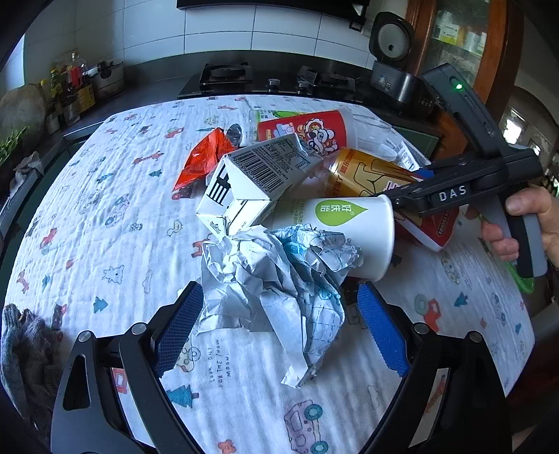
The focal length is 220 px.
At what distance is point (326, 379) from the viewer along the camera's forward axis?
122 mm

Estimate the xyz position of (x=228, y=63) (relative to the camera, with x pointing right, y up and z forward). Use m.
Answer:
(-0.252, 0.777, 0.793)

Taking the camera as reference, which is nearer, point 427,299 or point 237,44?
point 427,299

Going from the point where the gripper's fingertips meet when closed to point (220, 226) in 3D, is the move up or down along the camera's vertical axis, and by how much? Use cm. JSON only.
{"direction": "up", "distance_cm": 3.4}

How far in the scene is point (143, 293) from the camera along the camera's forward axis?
0.481 ft

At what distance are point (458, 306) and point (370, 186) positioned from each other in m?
0.170

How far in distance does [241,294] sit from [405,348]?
91 millimetres

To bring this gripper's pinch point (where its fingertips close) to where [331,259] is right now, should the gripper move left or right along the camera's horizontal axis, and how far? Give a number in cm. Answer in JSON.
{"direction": "right", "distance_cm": 2.5}

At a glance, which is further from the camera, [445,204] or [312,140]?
[312,140]

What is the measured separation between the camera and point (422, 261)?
20.1 centimetres

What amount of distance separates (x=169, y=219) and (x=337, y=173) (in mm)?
175

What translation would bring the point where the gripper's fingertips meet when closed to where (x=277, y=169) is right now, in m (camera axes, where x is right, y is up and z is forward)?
(-0.002, 0.072, 0.012)

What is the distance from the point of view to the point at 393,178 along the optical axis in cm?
18.3

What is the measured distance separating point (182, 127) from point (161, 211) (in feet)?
0.731

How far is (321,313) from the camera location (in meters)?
0.119

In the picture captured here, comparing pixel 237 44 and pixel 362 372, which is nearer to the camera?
pixel 362 372

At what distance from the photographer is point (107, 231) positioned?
179 millimetres

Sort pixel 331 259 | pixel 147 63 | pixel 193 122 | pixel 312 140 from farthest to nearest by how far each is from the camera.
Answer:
pixel 147 63 > pixel 193 122 > pixel 312 140 > pixel 331 259

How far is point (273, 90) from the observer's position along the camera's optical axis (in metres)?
0.627

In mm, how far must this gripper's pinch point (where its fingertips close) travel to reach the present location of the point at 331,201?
67

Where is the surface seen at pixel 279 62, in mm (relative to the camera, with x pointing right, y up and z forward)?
(-8, 808, 844)

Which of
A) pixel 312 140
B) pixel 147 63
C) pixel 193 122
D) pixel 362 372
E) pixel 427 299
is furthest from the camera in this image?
pixel 147 63

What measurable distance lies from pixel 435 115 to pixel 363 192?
3.463 feet

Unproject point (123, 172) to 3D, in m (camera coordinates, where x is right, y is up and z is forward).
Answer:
(-0.231, 0.078, 0.246)

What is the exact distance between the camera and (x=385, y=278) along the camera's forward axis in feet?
0.600

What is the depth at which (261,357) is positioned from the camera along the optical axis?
130 millimetres

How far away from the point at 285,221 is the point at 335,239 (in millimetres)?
48
